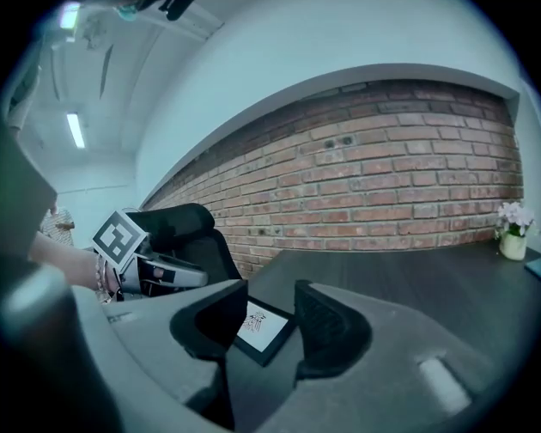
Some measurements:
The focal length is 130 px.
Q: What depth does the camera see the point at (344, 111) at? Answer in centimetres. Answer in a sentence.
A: Seen from the camera, the point at (344, 111) lies at a depth of 39.3 centimetres.
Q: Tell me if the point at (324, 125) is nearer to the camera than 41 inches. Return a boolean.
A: true
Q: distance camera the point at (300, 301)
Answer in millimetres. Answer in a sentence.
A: From the viewpoint of this photo, the point at (300, 301) is 93 millimetres away.
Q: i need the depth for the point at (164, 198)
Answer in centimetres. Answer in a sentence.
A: From the viewpoint of this photo, the point at (164, 198) is 146.8 centimetres away.
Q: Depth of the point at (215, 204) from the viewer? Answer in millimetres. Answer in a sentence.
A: The range from the camera to the point at (215, 204) is 863 millimetres.
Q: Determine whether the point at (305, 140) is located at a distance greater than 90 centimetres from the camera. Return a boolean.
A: false
